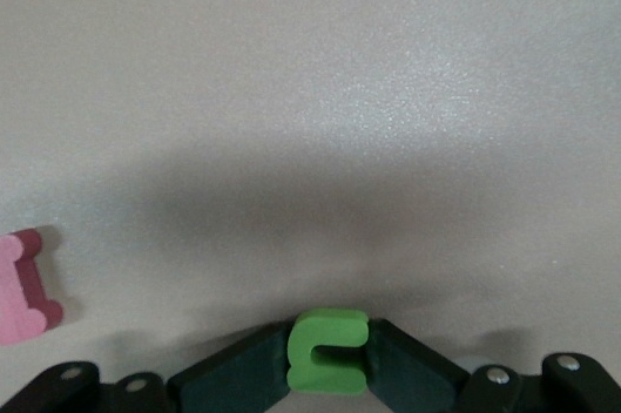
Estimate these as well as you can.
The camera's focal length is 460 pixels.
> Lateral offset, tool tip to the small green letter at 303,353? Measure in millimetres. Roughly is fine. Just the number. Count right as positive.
-7
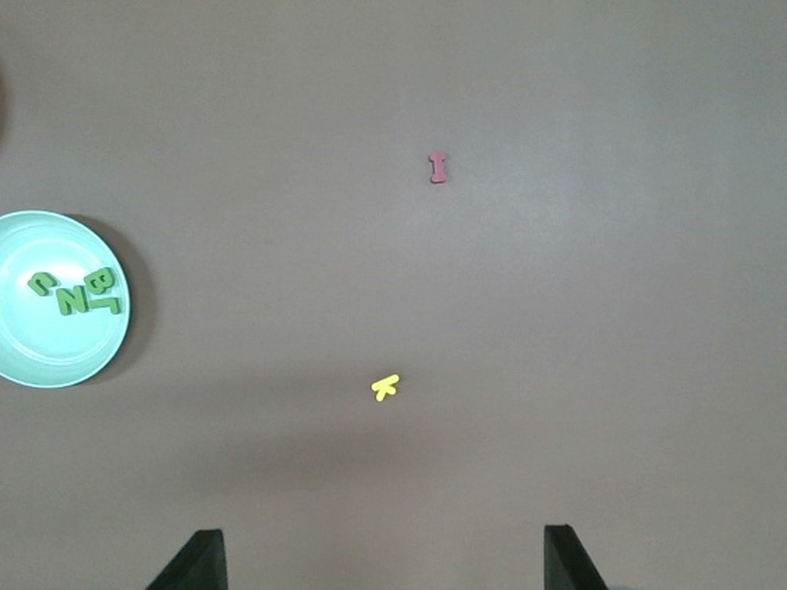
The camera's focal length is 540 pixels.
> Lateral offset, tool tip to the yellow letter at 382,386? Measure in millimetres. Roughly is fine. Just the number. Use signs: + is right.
-29
